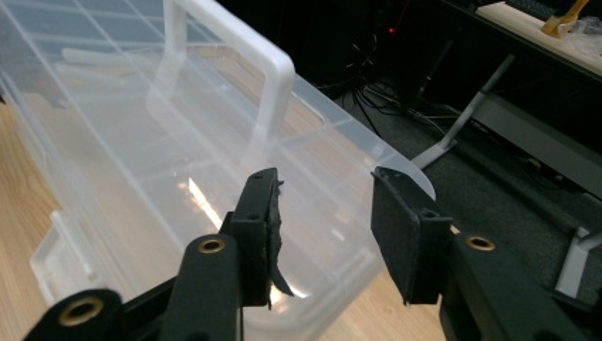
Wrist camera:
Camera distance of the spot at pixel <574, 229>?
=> Approx. 57.3 inches.
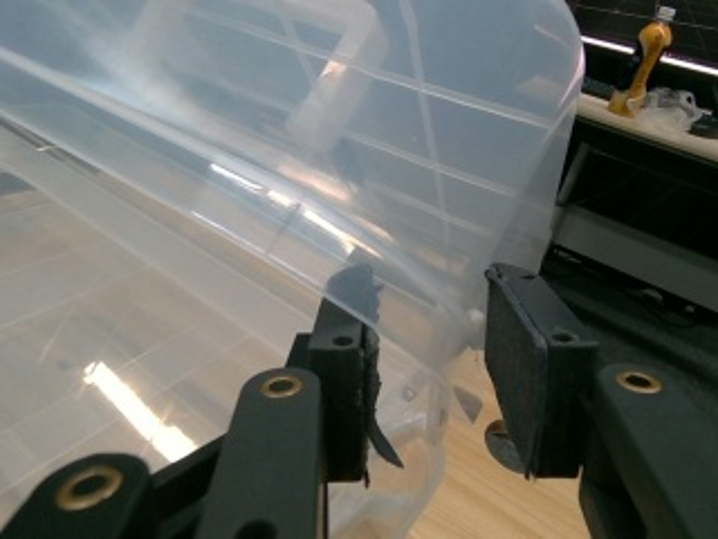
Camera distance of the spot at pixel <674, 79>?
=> Approx. 46.4 inches.
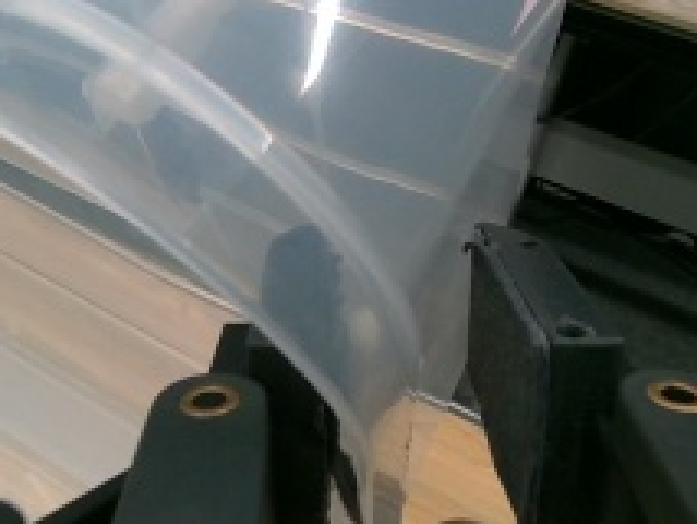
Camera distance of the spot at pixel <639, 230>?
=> Approx. 74.0 inches.
